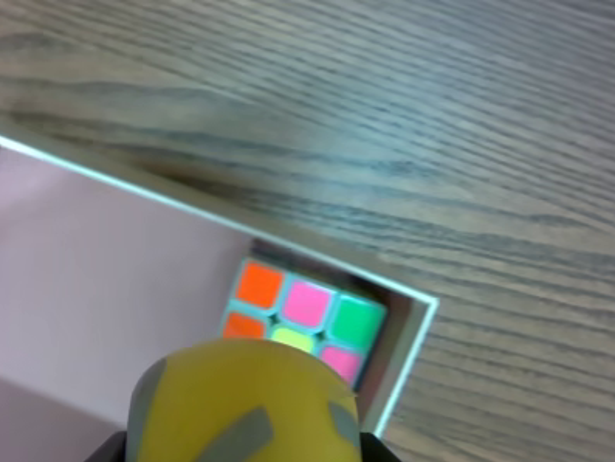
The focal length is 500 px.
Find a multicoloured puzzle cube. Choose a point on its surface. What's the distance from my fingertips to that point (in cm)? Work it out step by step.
Where the fingertips would meet: pixel (236, 461), depth ≈ 9.5 cm
Multicoloured puzzle cube: pixel (295, 310), depth ≈ 18.8 cm
Ahead = object depth − fingertip depth = 18.8 − 9.5 = 9.3 cm
Right of the fingertips ≈ 2.2 cm
Down from the fingertips ≈ -2.2 cm
Distance = √(ahead² + right² + down²) = √(9.3² + 2.2² + (-2.2)²) = 9.8 cm
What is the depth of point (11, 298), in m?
0.257
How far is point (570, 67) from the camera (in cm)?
21.9
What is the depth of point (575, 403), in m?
0.244
